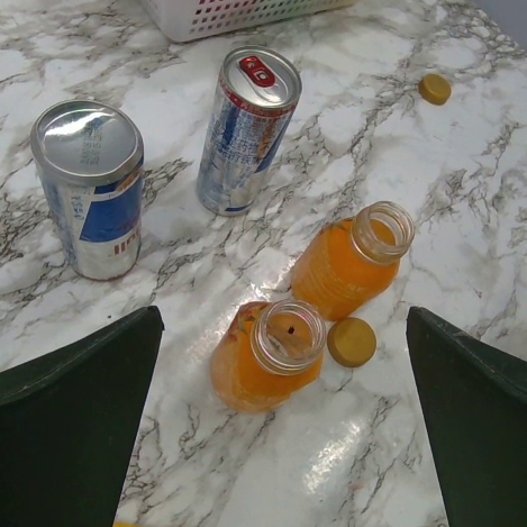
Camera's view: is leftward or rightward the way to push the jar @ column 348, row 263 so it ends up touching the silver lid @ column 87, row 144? leftward
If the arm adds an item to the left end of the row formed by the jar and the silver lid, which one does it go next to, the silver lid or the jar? the silver lid
